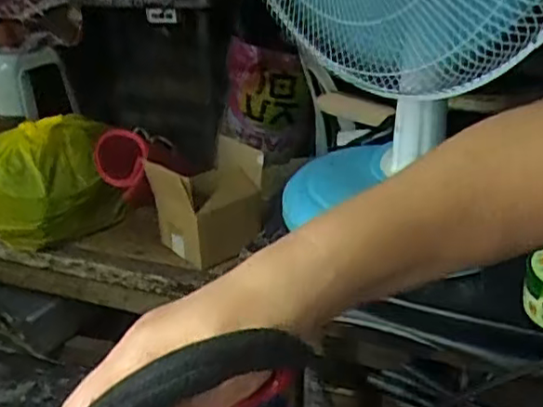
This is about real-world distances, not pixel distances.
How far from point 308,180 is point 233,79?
4.961ft

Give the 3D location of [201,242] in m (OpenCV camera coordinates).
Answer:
(-0.114, 0.063, 1.022)

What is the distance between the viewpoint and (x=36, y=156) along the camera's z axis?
104.5 centimetres

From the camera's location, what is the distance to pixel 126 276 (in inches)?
43.78

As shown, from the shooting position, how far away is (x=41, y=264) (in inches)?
45.72

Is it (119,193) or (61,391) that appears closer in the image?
(61,391)

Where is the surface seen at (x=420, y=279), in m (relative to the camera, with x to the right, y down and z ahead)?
(0.078, 0.040, 0.326)

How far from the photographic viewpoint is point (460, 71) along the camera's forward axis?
584mm

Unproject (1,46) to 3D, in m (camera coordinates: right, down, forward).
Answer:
(-0.877, -0.509, 2.041)

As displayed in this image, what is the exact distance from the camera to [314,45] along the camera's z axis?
74.7cm

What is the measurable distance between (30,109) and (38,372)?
2107 millimetres

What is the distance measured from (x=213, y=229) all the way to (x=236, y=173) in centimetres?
13.4

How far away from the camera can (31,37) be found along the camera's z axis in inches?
81.69

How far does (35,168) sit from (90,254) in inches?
7.14

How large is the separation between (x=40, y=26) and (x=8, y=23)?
0.11 m

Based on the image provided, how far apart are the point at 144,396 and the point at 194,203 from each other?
0.79 meters

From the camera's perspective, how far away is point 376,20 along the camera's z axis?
0.58 metres

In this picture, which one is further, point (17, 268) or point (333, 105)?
point (17, 268)

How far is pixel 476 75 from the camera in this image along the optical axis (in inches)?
23.03

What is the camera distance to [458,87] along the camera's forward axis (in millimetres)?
607

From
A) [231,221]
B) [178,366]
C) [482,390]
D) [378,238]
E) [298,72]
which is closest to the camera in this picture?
[178,366]

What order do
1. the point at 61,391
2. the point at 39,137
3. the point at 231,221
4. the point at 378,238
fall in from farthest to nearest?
the point at 39,137 > the point at 231,221 > the point at 61,391 > the point at 378,238

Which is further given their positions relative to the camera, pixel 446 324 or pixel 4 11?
pixel 4 11
